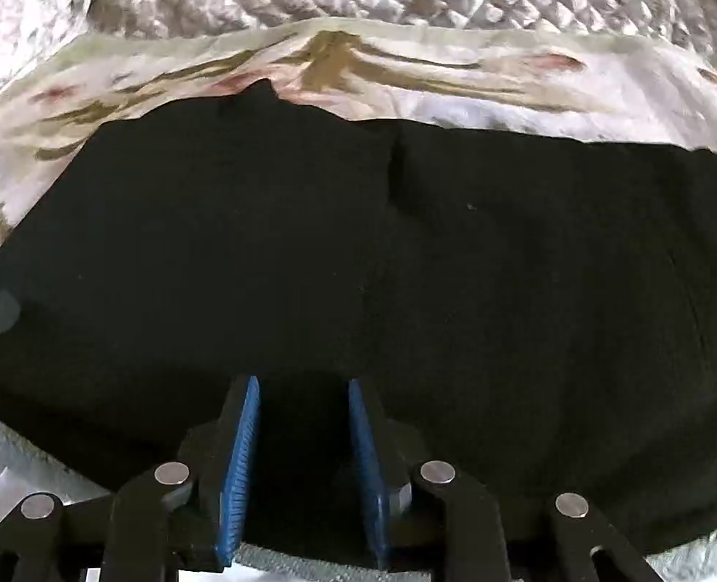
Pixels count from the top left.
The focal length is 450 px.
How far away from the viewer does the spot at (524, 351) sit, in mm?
128
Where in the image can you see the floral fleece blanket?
(449, 81)
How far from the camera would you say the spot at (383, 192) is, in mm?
183
